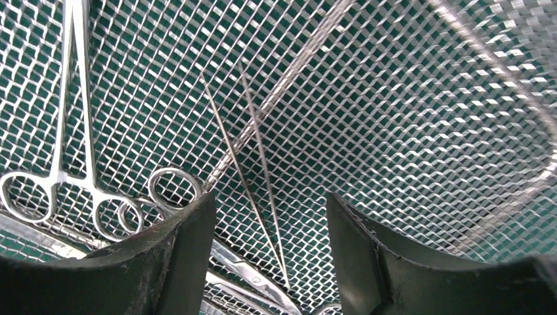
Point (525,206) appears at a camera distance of 6 inches.
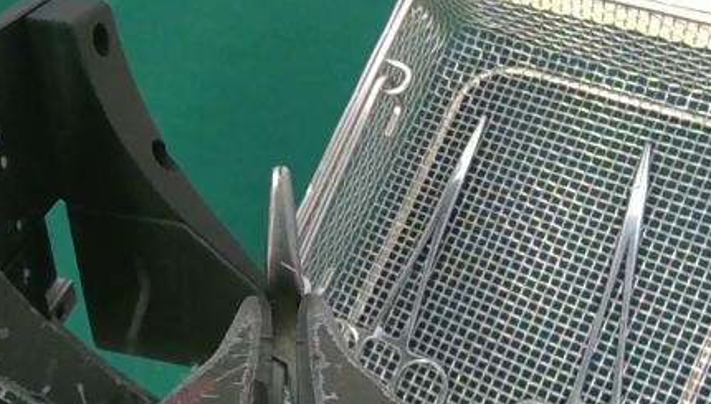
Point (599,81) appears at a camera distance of 15 inches.
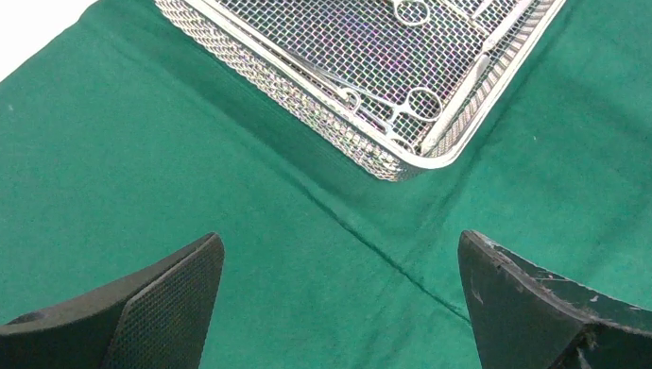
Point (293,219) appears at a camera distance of 11 inches.
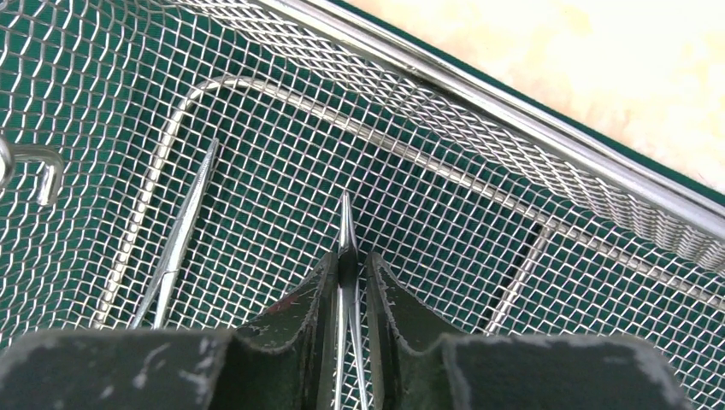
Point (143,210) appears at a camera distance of 6 inches.
